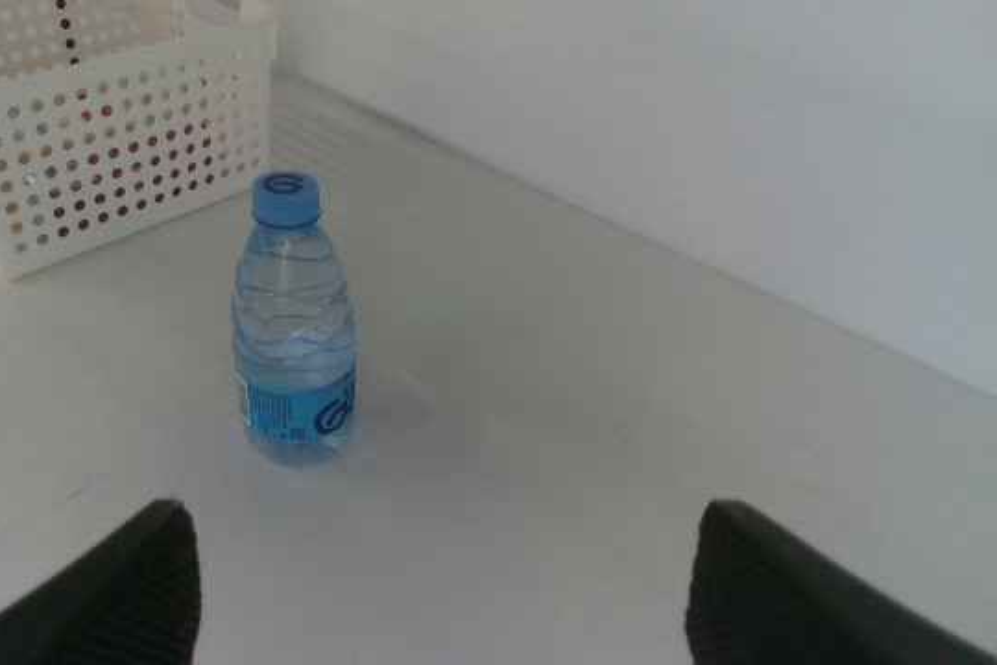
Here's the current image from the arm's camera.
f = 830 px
- the bottle at <294, 333> lateral side relative to the gripper: left
- the bottle at <294, 333> forward distance from tips along the tool axis: 28.6cm
